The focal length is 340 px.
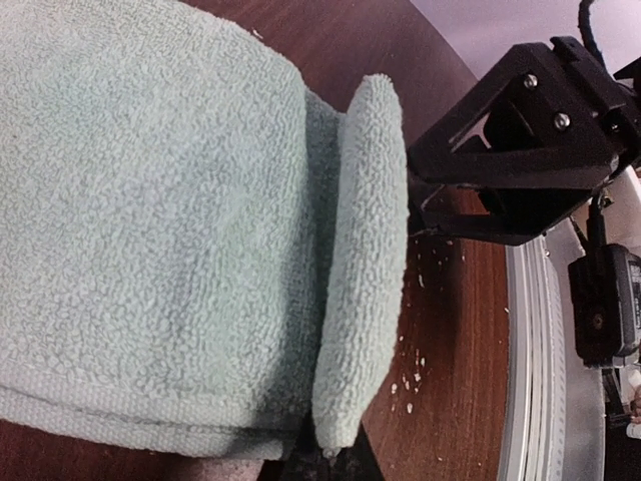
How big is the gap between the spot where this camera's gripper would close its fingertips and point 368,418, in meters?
0.03

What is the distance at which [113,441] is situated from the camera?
5.9 cm

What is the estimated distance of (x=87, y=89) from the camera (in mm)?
72

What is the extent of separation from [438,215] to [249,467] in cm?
13.4

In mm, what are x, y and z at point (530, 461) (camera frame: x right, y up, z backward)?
(155, -163, -194)

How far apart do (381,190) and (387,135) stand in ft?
0.07

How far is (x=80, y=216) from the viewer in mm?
63

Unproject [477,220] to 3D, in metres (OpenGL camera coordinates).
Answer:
(0.074, 0.015, -0.157)

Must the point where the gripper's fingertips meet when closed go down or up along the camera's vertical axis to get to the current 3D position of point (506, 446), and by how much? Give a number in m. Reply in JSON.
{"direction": "down", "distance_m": 0.079}

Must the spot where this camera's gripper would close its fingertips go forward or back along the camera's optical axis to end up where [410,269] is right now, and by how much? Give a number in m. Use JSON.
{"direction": "forward", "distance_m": 0.066}

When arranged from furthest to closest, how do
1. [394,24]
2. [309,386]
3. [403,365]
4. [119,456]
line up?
1. [394,24]
2. [403,365]
3. [309,386]
4. [119,456]

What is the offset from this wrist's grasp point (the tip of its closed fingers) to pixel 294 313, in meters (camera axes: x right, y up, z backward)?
(-0.011, 0.035, 0.000)

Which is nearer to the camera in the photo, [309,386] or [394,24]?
[309,386]

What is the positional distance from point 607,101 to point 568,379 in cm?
33.2

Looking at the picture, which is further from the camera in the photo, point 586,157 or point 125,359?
point 586,157

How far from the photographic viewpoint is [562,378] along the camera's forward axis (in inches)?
11.10

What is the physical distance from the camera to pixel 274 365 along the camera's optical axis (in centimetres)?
8.5

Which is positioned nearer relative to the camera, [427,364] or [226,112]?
[226,112]

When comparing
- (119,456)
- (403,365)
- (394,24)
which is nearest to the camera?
(119,456)

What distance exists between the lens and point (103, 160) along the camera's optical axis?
70 mm

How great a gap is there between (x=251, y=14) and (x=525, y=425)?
32.3cm

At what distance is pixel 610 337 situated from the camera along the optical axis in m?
0.10

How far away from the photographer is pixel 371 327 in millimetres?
79

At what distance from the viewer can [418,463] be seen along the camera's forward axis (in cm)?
12.1

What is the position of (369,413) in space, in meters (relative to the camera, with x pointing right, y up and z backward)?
(0.015, -0.060, -0.115)

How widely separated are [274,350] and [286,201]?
0.147 feet

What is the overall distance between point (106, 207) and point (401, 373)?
12.2 centimetres
